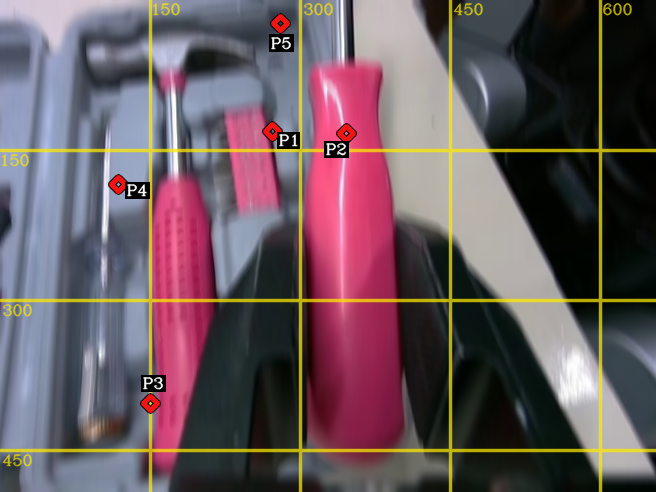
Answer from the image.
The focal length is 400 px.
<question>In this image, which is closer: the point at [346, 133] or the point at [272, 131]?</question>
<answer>The point at [346, 133].</answer>
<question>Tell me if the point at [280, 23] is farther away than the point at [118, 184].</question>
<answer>Yes.</answer>
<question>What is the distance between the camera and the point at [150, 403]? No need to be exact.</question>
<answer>About 13 cm.</answer>
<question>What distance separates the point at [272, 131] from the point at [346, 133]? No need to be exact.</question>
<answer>About 8 cm.</answer>
